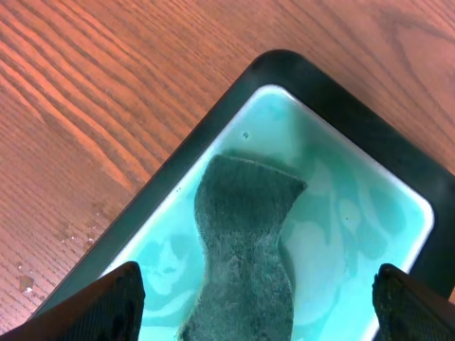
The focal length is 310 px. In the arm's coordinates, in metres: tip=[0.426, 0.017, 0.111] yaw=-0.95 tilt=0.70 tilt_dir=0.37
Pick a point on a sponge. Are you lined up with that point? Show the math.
Sponge: at (247, 194)
Where the gripper would land if lowered vertically: (226, 260)
Gap right in the picture ~ 0.012 m
Gap up in the picture ~ 0.038 m
Picture right, in the arm's axes = (cos(yaw), sin(yaw)) = (cos(-0.95), sin(-0.95)) = (0.582, -0.813)
Picture up, in the arm's axes = (-sin(yaw), cos(yaw)) = (0.813, 0.582)
Move = gap right * picture right + gap up * picture up = 0.012 * (0.582, -0.813) + 0.038 * (0.813, 0.582) = (0.038, 0.012) m
New position = tip + move = (0.426, 0.017) + (0.038, 0.012) = (0.464, 0.029) m
Length of the move = sqrt(0.038**2 + 0.012**2) = 0.040 m
Lined up (within 0.02 m)? 0.040 >= 0.02, so no
